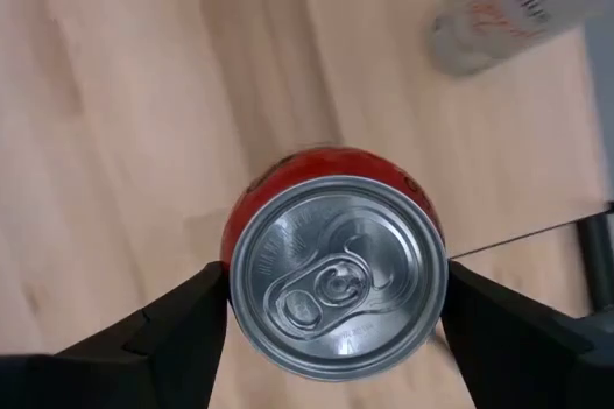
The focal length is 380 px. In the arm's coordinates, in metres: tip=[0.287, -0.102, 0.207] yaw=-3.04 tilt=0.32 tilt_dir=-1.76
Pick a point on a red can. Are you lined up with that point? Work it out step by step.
Red can: pixel (333, 270)
Spot straight below the gripper: (340, 276)
Error right in the picture ~ -0.004 m
Error up in the picture ~ 0.004 m
Picture right, in the arm's axes = (cos(yaw), sin(yaw)) = (cos(-3.04), sin(-3.04)) = (-0.995, -0.101)
Picture up, in the arm's axes = (-sin(yaw), cos(yaw)) = (0.101, -0.995)
Move = error right * picture right + error up * picture up = -0.004 * (-0.995, -0.101) + 0.004 * (0.101, -0.995) = (0.004, -0.004) m
Goal = tip + move = (0.287, -0.102) + (0.004, -0.004) = (0.291, -0.106) m
Distance to move = sqrt(0.004**2 + (-0.004)**2) = 0.006 m
Lined up (within 0.02 m)? 0.006 < 0.02, so yes
